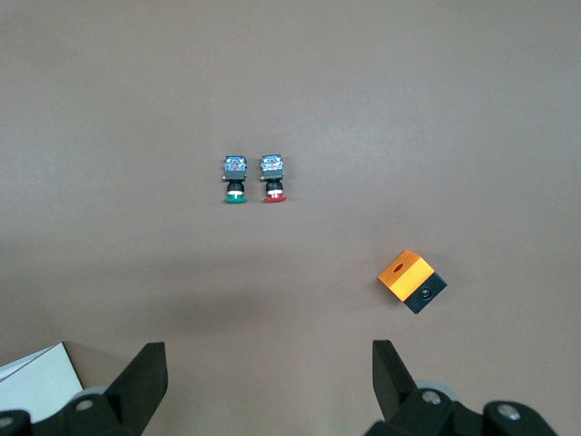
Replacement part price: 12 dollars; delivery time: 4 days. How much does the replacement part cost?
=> The replacement part costs 12 dollars.
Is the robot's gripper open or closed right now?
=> Open
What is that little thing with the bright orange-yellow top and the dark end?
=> A small two-coloured block
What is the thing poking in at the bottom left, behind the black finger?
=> A white, flat-sided object
To center the gripper's aim on the red button at pixel 274,176, which vertical direction in the camera picture?
=> Up from the camera's view.
